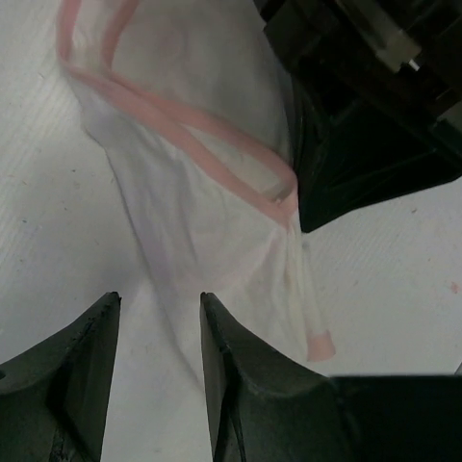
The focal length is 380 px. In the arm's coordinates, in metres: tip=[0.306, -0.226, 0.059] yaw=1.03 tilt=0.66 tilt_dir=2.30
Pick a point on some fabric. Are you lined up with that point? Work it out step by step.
Fabric: at (176, 77)
Going straight down, the gripper lands at: (145, 265)
Offset right in the image ≈ 0.016 m
Offset up in the image ≈ 0.089 m
Image right, in the arm's axes = (cos(yaw), sin(yaw)) = (cos(1.03), sin(1.03)) = (0.515, 0.857)
Image up, in the arm's axes = (-sin(yaw), cos(yaw)) = (-0.857, 0.515)
Move = offset right × image right + offset up × image up = 0.016 × (0.515, 0.857) + 0.089 × (-0.857, 0.515) = (-0.068, 0.060) m
New position = tip + move = (0.306, -0.226) + (-0.068, 0.060) = (0.238, -0.166) m
Length of the move = √((-0.068)² + 0.060²) = 0.091 m
Lined up (within 0.02 m)? 0.091 ≥ 0.02, so no
